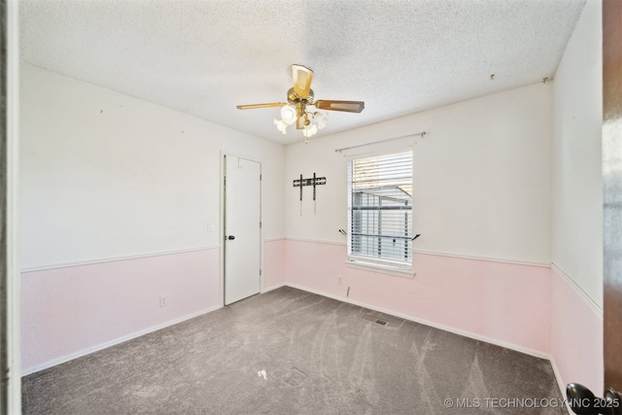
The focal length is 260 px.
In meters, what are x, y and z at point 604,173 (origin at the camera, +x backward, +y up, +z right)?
(-0.64, 0.08, 0.73)

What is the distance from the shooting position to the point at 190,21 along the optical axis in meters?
1.63

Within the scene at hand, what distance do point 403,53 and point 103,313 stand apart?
3.50 m

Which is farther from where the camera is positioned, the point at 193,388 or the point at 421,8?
the point at 193,388

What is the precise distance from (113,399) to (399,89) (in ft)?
11.3

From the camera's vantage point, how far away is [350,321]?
3.00 m

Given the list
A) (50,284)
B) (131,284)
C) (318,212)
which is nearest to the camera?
(50,284)

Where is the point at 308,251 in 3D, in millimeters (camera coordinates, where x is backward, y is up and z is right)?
(-4102, -702, -39)

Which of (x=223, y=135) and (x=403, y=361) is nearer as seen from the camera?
(x=403, y=361)

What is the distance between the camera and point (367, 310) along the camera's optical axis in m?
3.31

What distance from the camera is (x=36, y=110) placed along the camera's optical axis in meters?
2.10

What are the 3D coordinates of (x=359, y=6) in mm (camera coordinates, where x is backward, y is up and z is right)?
(-1510, 1189, 284)

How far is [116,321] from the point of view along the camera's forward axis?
8.26ft

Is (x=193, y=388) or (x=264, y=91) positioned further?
(x=264, y=91)

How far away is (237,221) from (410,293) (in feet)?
8.11

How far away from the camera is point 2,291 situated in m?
0.36

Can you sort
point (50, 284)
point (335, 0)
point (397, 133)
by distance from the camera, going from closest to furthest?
point (335, 0) < point (50, 284) < point (397, 133)

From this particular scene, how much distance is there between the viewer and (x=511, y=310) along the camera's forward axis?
7.98 feet

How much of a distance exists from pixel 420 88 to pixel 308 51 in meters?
1.21

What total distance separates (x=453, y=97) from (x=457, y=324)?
239 centimetres

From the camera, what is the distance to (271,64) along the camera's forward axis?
2055mm

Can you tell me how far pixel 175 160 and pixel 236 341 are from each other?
6.92 ft

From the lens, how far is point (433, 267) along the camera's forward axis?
2904 millimetres
